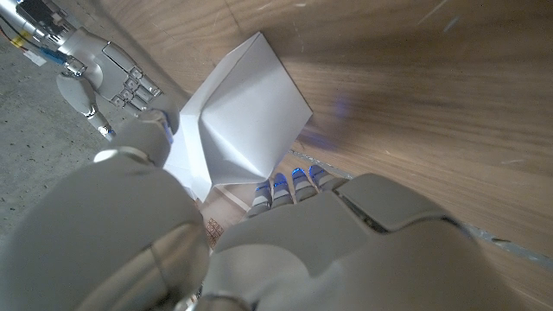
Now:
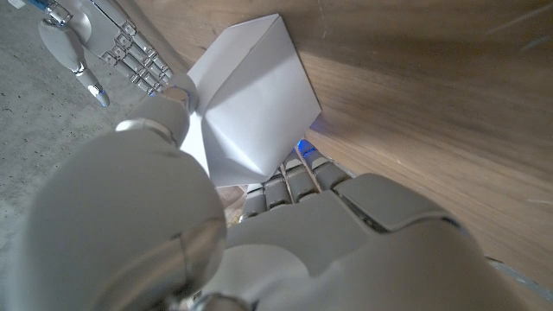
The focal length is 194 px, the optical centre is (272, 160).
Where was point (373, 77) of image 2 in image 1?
[347, 76]
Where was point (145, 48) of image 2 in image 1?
[151, 89]
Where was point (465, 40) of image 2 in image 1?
[404, 32]
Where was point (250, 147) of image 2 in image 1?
[248, 149]
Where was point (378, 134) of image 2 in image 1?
[363, 129]
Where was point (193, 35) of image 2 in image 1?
[197, 72]
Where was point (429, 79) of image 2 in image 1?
[389, 69]
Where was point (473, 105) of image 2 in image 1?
[428, 83]
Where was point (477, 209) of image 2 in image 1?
[466, 185]
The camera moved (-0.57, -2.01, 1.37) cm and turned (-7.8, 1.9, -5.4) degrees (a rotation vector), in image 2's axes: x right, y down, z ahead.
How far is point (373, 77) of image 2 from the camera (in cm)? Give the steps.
Match in image 1: (347, 76)
Lens distortion: small, but non-square pixels can throw off triangulation
Depth ≈ 10.7 cm
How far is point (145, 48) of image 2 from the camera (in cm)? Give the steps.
Match in image 1: (151, 89)
Lens distortion: small, but non-square pixels can throw off triangulation
Depth ≈ 35.9 cm
